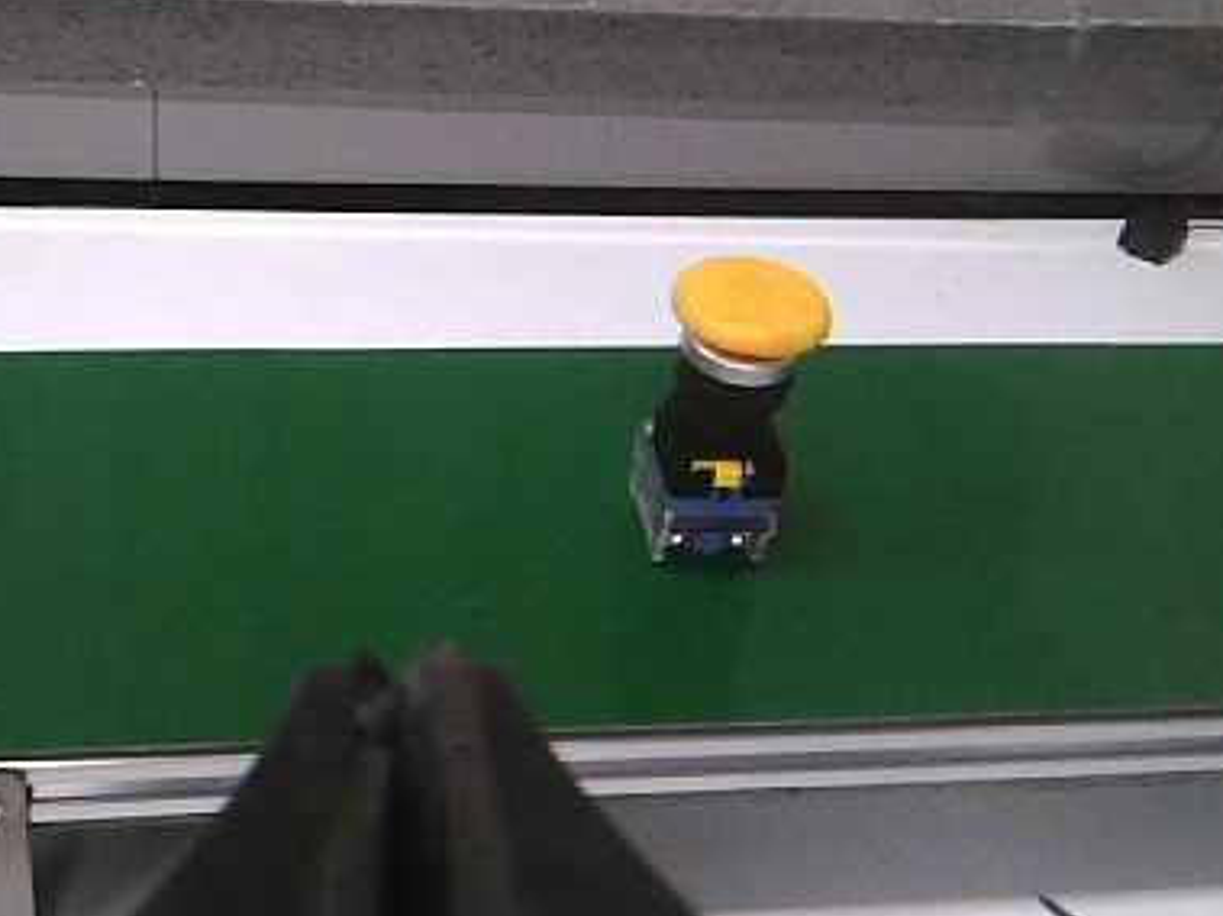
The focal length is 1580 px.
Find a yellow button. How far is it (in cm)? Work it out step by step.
Pixel: (750, 308)
Edge pixels: (676, 309), (830, 309)
Span in the image = 830 - 676 = 154 px
Physical span ~ 3.6 cm
Depth = focal length * physical span / span in the image = 1580 * 3.6 / 154 = 36.9 cm
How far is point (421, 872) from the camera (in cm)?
10.3
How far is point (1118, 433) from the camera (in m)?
0.465
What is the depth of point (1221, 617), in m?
0.405
